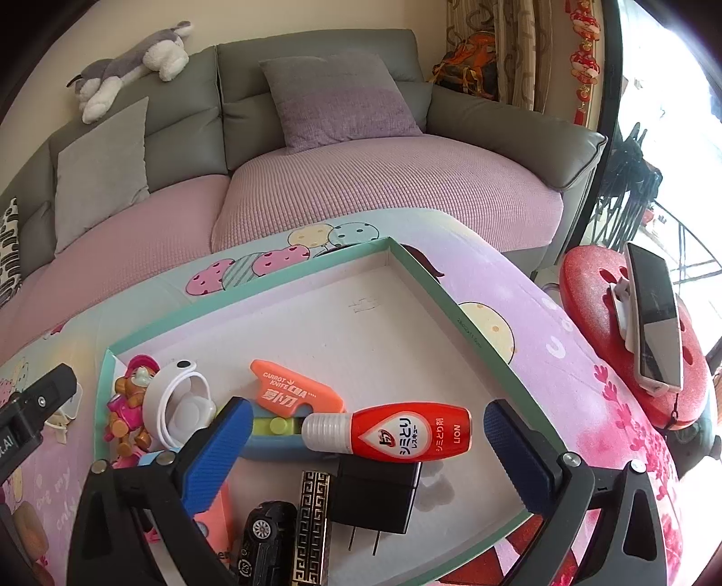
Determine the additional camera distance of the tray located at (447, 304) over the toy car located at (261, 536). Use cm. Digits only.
9.8

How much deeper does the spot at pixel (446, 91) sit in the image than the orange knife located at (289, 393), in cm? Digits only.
62.3

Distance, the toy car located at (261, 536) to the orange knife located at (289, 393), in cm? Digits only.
8.4

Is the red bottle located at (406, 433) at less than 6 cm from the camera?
no

